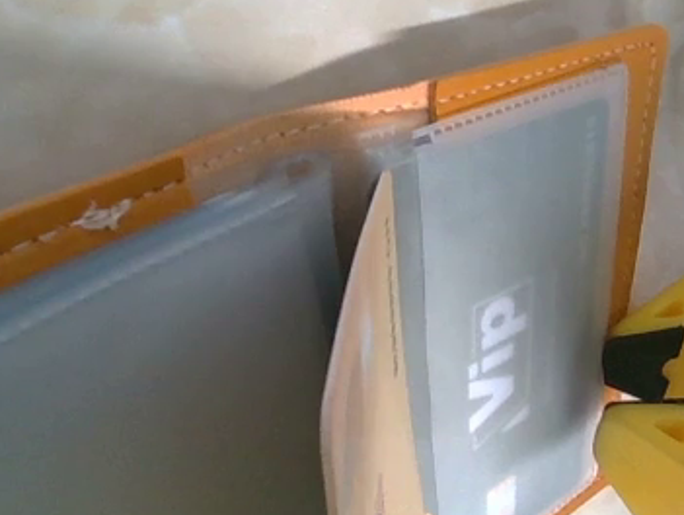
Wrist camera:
- farther of the spot at (379, 114) and the spot at (568, 258): spot at (568, 258)
- depth to the spot at (20, 250) (metres): 0.08
- the spot at (661, 121) range from camera (metres): 0.17
- range to the spot at (659, 330) (metres): 0.15
